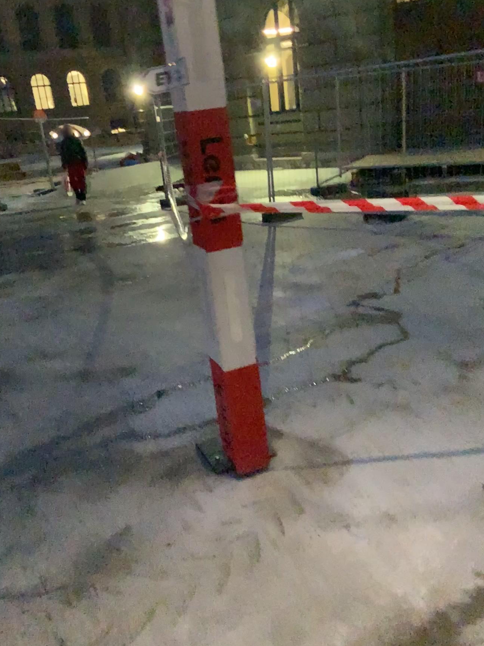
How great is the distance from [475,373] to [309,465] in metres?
1.33

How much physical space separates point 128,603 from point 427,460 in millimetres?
1400

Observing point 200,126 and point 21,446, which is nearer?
point 200,126

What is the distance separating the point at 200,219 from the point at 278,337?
2114 mm

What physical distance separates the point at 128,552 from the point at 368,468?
1073mm

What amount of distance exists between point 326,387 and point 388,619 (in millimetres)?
1690

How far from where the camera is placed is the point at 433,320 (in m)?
4.31

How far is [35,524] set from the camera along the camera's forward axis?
7.93 ft

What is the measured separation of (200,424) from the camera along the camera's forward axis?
3.12 metres

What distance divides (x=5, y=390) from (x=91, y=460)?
118 centimetres

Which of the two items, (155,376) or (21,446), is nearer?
(21,446)

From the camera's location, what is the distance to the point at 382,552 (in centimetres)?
210

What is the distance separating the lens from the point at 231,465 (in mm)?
2641

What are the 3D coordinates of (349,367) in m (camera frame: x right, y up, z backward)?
(0.66, -0.28, -3.67)

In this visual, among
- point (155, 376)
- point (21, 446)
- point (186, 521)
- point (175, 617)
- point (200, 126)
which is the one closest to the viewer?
point (175, 617)

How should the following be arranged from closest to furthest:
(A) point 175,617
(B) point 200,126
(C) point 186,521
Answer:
1. (A) point 175,617
2. (B) point 200,126
3. (C) point 186,521

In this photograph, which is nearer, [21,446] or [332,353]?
[21,446]

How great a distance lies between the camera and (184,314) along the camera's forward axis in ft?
15.8

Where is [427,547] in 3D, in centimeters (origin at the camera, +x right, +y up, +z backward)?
(66, -80, -211)

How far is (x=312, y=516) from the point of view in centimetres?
232

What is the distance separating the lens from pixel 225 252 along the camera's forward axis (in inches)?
88.4

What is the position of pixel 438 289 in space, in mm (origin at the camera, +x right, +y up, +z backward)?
(1640, 280, -4947)

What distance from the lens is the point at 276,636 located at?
1796 mm
